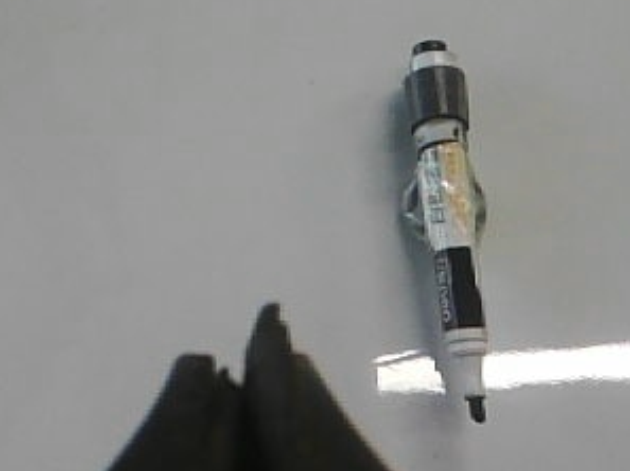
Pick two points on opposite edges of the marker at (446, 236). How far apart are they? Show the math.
Actual size ≈ 12.9 cm
Edge pixels: (439, 40), (452, 390)
Size in pixels = √((452 - 439)² + (390 - 40)²) = 350 px
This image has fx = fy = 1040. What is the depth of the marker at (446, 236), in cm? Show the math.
Depth = focal length × actual size / size in pixels = 1040 × 12.9 / 350 = 38.3 cm
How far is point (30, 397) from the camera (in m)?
0.385
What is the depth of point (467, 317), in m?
0.357
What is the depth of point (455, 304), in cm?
35.9
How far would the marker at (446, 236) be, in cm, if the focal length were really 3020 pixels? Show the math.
Depth = focal length × actual size / size in pixels = 3020 × 12.9 / 350 = 111.3 cm
